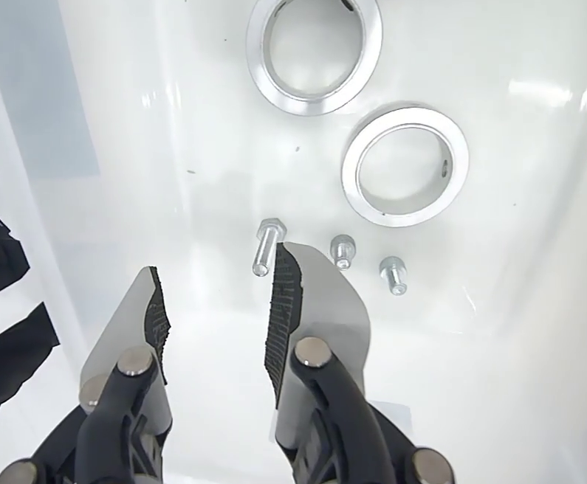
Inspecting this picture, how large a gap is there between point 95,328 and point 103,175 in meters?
0.099

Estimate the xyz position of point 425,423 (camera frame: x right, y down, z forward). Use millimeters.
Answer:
(88, 123, 240)

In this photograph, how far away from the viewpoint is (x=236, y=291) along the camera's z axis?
0.676 feet

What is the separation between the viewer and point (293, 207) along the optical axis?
0.180 metres

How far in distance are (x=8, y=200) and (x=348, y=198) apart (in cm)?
12.6

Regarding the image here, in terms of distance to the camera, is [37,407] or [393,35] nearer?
[393,35]

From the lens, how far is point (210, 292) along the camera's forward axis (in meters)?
0.209

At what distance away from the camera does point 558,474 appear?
0.138 m

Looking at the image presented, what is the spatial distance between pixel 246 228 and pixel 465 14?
126mm

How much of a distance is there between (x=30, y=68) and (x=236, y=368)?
8.13 inches

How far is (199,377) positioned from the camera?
0.803ft

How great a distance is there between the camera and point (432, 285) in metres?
0.192

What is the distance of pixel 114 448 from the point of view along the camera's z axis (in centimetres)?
6.0

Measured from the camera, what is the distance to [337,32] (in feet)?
0.474

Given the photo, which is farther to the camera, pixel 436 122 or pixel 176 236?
pixel 176 236

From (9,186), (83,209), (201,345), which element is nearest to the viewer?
(9,186)

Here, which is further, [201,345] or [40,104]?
[201,345]

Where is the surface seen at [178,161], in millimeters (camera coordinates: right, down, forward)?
(-59, -40, 174)

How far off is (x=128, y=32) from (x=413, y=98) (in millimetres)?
123

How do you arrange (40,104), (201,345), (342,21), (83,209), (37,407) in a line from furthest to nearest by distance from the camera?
(37,407), (201,345), (83,209), (40,104), (342,21)

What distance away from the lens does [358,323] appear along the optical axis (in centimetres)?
9.9

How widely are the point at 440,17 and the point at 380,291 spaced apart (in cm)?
12.3

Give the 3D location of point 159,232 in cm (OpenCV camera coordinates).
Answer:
(-7.7, -0.6, 19.3)
